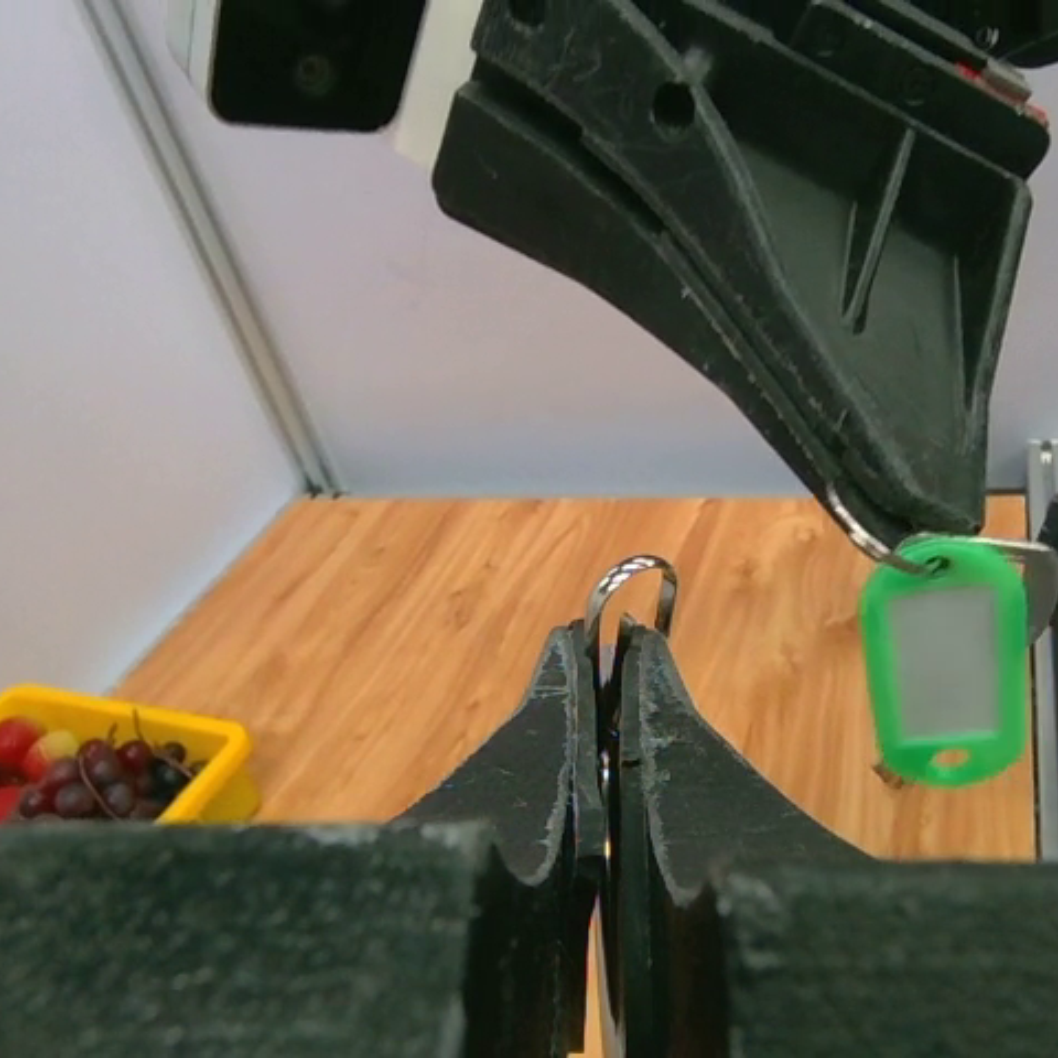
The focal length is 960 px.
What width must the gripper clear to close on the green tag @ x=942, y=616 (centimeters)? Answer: 2.1 cm
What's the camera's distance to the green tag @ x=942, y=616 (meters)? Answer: 0.126 m
